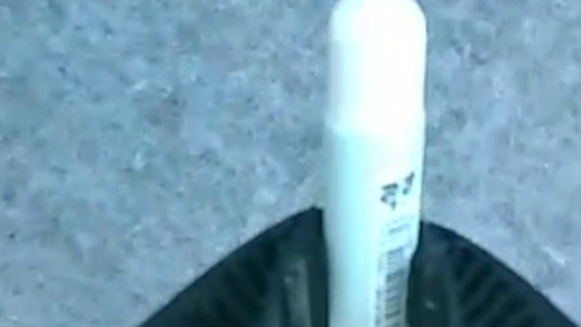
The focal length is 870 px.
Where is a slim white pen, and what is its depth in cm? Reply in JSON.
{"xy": [376, 93], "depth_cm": 10.4}
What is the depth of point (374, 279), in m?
0.116
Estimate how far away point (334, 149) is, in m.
0.109
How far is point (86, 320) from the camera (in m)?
0.231
